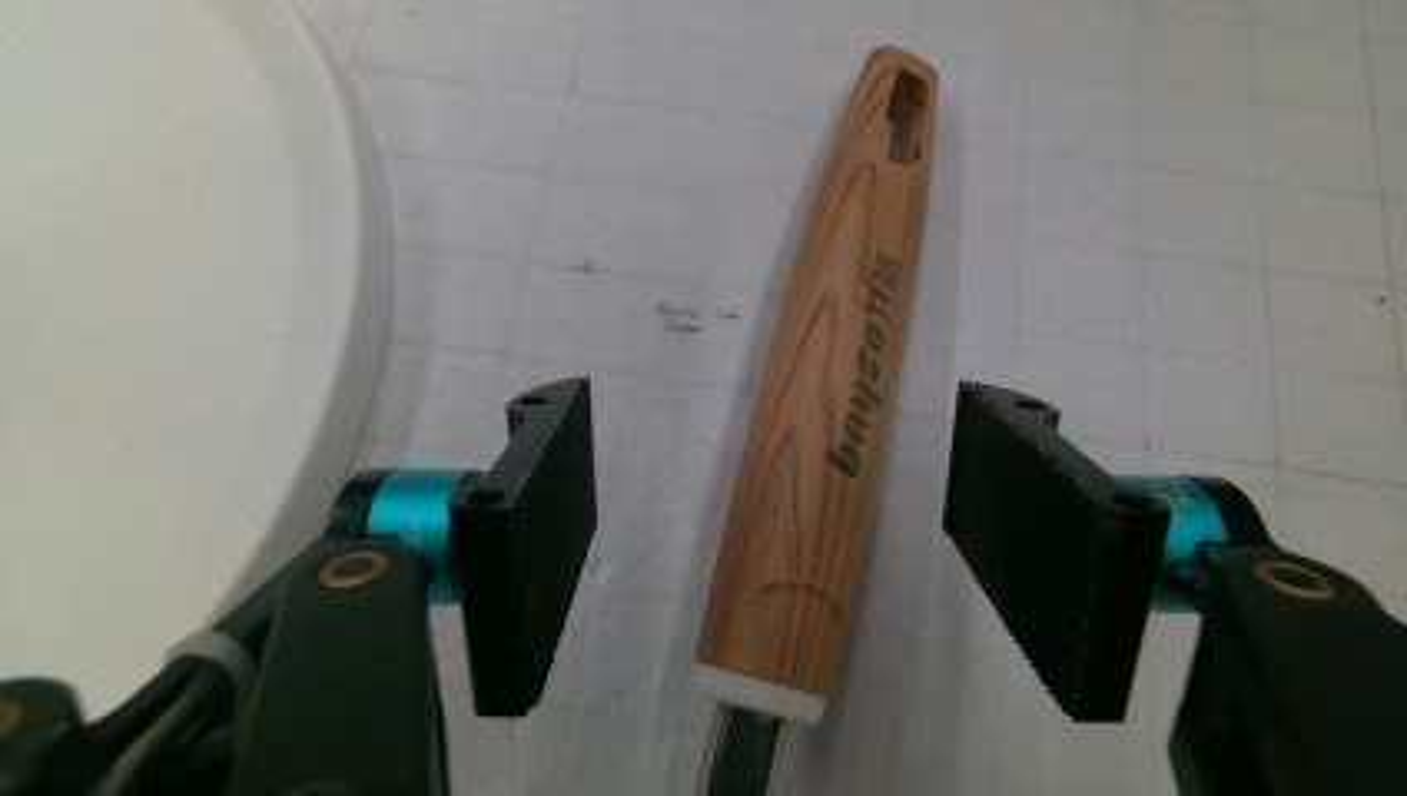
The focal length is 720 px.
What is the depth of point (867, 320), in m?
0.114
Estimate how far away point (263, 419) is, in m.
0.121
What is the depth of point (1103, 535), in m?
0.068
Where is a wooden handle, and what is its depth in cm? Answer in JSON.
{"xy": [794, 538], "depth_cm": 10.3}
